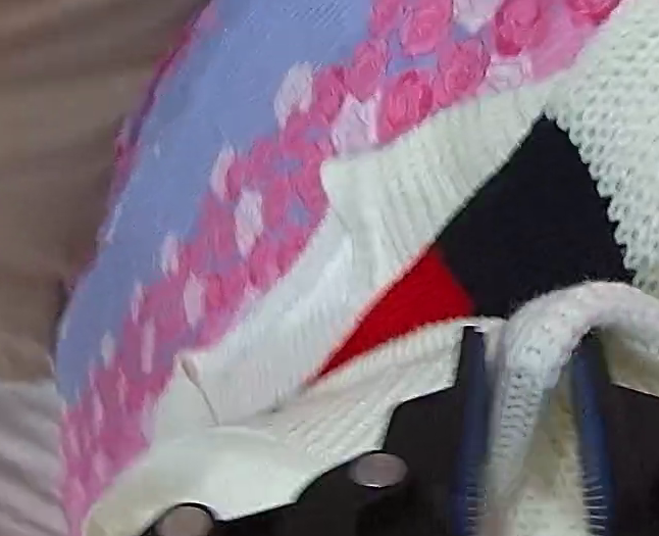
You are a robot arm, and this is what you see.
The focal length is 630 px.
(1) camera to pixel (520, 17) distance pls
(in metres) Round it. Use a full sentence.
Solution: The picture puts pixel (520, 17) at a depth of 0.20 m.
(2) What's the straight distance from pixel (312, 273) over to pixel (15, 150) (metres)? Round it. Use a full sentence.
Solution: In the real scene, pixel (312, 273) and pixel (15, 150) are separated by 0.55 m, point to point.
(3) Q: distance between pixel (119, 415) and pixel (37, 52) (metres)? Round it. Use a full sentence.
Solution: Measured in 3D, the distance from pixel (119, 415) to pixel (37, 52) is 0.34 m.
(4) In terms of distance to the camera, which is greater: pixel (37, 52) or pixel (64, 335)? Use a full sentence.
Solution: Depth comparison of pixel (37, 52) and pixel (64, 335): the farther is pixel (64, 335).
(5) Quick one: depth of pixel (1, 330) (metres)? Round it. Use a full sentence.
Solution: The camera depth at pixel (1, 330) is 0.82 m.
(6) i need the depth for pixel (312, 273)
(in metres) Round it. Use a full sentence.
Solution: The camera is separated from pixel (312, 273) by 0.28 m.
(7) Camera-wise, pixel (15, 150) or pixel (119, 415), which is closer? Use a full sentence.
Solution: Comparing pixel (15, 150) with pixel (119, 415), the nearer to the camera is pixel (119, 415).
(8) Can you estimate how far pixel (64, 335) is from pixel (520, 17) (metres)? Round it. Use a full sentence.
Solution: A straight line from pixel (520, 17) to pixel (64, 335) would be 0.79 m long.
